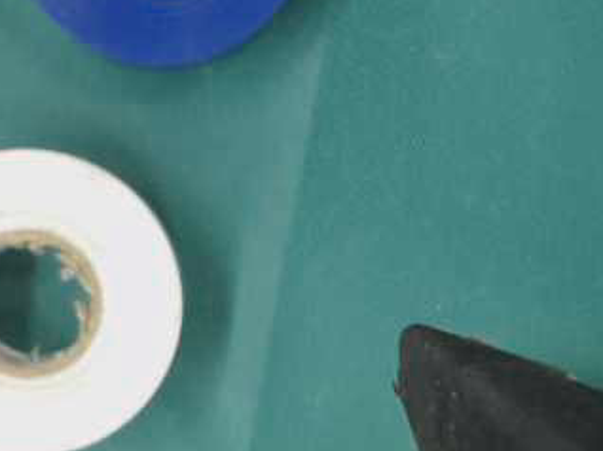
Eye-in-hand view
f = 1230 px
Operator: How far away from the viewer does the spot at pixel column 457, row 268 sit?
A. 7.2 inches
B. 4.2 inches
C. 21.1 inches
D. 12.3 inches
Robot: D
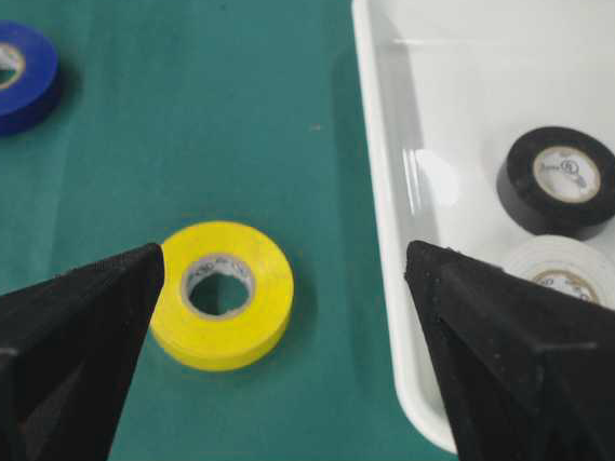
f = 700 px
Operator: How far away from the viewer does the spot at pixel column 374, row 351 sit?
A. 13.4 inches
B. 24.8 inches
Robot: A
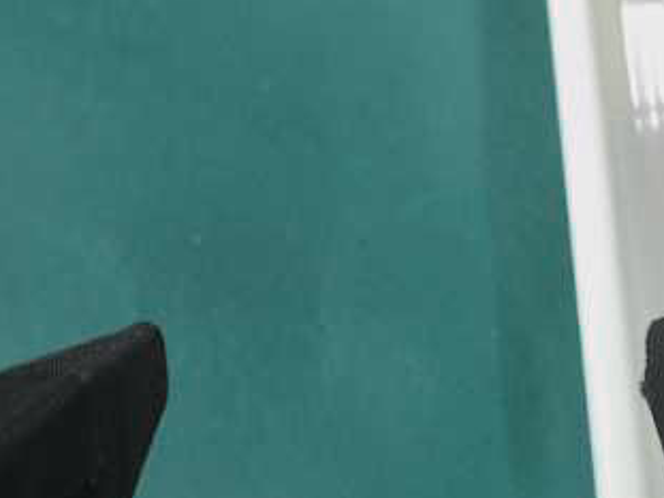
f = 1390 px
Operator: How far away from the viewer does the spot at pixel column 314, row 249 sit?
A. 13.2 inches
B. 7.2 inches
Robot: A
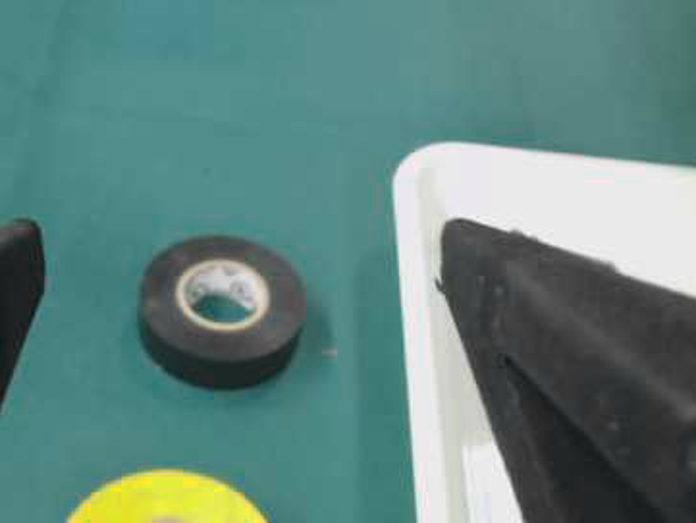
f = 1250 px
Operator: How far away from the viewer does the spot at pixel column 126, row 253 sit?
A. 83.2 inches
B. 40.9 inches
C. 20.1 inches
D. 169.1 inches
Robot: C
